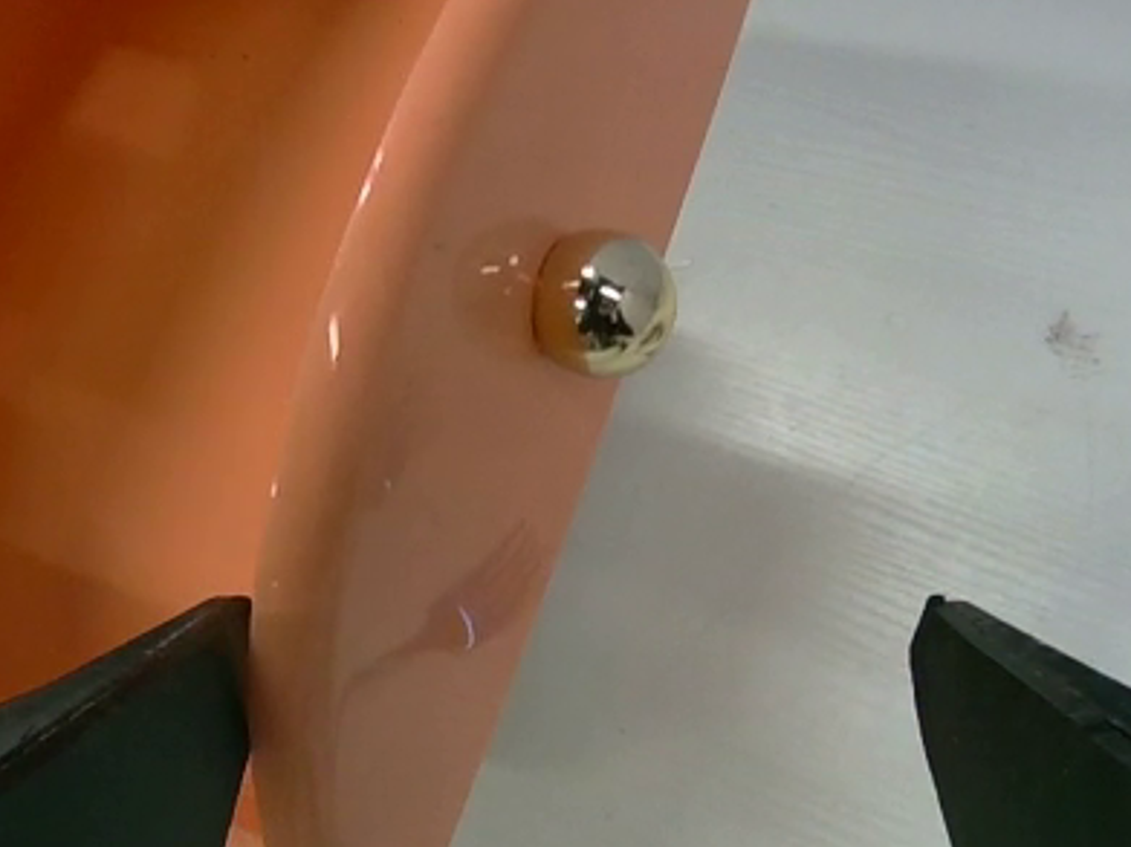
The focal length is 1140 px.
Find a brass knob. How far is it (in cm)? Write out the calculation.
Pixel: (611, 302)
Endpoints: (532, 292), (672, 317)
Span in the image = √((672 − 532)² + (317 − 292)²) = 142 px
Physical span ≈ 2.0 cm
Distance from the camera = focal length × physical span ÷ span in the image = 1140 × 2.0 ÷ 142 = 16.1 cm
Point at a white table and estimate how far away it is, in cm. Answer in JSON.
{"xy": [880, 735], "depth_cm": 33.8}
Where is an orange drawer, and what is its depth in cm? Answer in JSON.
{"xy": [504, 472], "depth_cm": 16.6}
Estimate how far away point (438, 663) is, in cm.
16.4
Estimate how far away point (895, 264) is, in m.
0.39
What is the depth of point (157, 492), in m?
0.21
